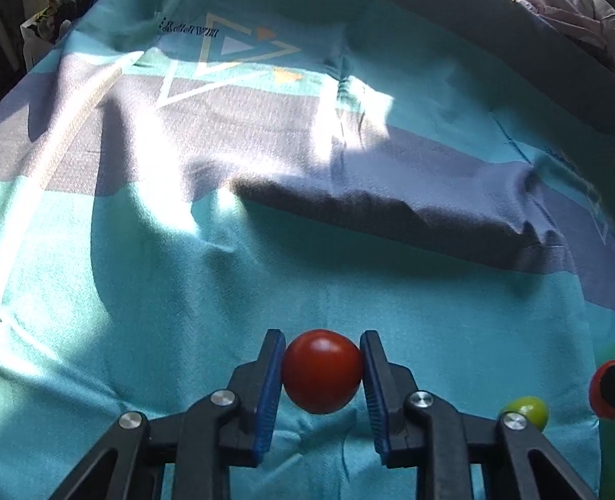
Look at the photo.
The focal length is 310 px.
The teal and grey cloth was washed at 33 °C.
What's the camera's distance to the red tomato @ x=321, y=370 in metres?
About 0.100 m
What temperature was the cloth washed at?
33 °C
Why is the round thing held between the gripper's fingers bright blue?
It isn't blue; the round thing between the fingers is red.
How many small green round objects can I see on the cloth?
Just one
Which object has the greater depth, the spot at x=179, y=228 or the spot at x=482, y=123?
The spot at x=482, y=123
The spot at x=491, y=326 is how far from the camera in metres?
About 0.197 m
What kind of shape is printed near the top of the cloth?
Triangle outlines
